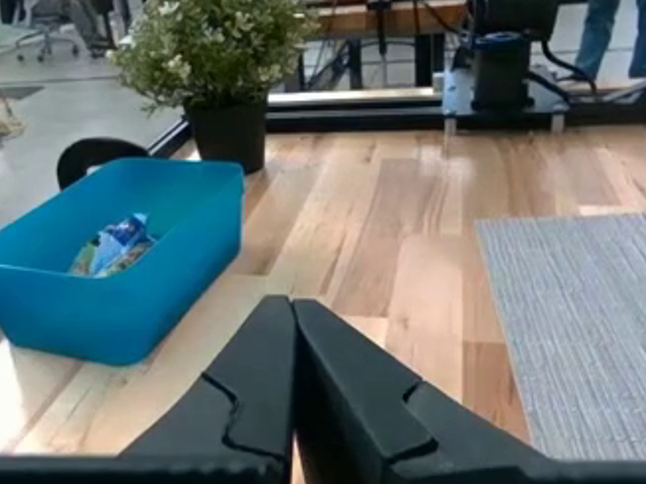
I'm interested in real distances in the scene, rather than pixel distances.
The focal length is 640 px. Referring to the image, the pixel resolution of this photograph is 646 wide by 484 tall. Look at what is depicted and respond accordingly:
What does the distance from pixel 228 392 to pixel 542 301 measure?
38.8 cm

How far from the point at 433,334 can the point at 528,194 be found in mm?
226

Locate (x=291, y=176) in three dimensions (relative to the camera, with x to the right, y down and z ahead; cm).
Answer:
(-3.5, -6.7, 65.7)

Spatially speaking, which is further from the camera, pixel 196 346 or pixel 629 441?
pixel 196 346

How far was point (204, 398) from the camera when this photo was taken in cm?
6.9

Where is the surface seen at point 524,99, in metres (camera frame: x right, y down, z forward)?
(0.215, -0.155, 0.721)

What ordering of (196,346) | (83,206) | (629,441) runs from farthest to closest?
(83,206) → (196,346) → (629,441)

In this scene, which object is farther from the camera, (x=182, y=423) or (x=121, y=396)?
(x=121, y=396)

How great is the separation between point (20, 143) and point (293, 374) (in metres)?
4.251

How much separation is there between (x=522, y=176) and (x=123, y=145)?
39.5 cm

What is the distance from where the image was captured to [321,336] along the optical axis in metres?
0.088

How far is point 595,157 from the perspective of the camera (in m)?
0.643

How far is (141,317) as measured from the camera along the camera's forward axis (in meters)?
0.382

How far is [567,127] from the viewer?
72.4 centimetres

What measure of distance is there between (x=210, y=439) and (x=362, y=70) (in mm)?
2062

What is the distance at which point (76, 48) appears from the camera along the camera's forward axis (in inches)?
204.32

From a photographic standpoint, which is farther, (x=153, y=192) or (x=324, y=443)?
(x=153, y=192)

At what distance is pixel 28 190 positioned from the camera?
3.077m

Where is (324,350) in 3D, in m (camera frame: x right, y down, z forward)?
(0.000, 0.014, 0.084)

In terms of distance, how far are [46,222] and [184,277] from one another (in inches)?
4.96

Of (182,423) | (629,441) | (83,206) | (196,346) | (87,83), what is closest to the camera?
(182,423)

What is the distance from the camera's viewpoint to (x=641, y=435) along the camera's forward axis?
12.61 inches

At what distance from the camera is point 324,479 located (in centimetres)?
8.2
